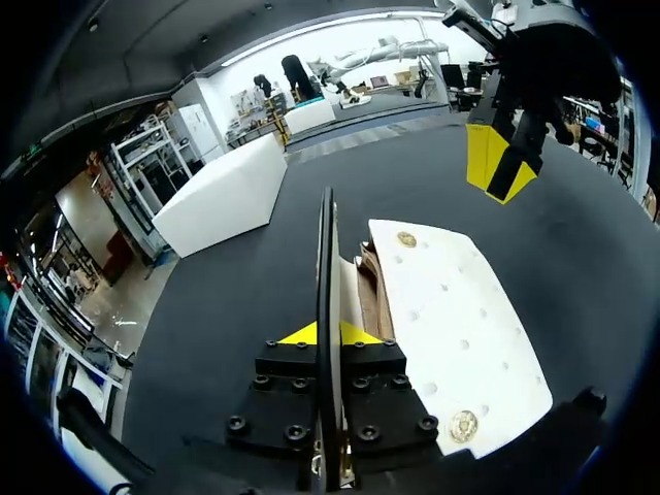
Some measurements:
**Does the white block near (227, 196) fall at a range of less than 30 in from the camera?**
Yes.

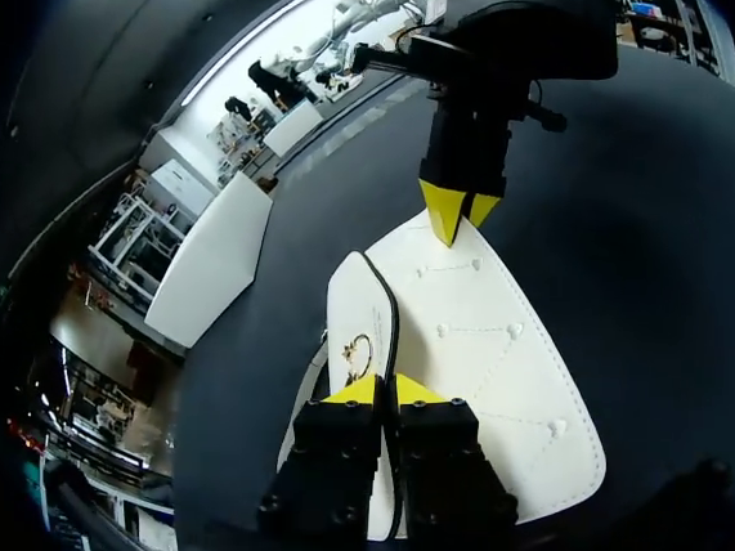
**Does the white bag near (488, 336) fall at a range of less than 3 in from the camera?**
No.

